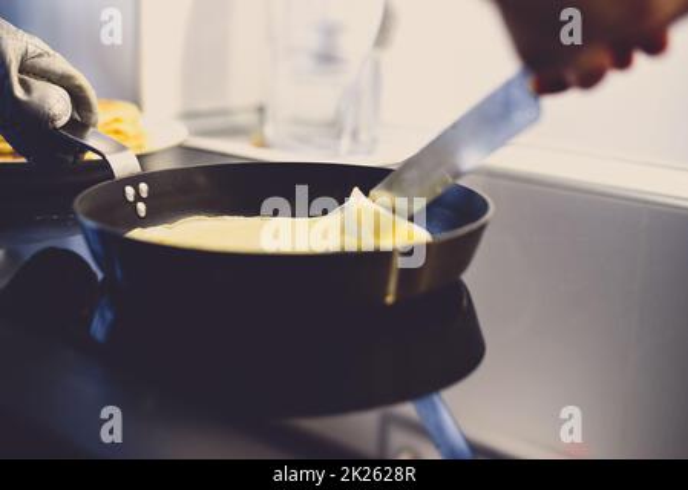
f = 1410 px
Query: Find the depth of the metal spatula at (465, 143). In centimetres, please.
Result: The camera is 96.3 centimetres from the metal spatula at (465, 143).
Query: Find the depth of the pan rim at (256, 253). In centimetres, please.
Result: The camera is 85.0 centimetres from the pan rim at (256, 253).
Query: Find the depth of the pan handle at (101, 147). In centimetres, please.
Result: The camera is 119.1 centimetres from the pan handle at (101, 147).
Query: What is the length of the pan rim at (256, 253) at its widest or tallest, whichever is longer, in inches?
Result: About 10.3 inches.
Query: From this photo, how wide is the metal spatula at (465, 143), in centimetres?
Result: I'd say 3.3 centimetres.
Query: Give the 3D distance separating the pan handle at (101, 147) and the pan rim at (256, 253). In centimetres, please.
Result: ~38.3 centimetres
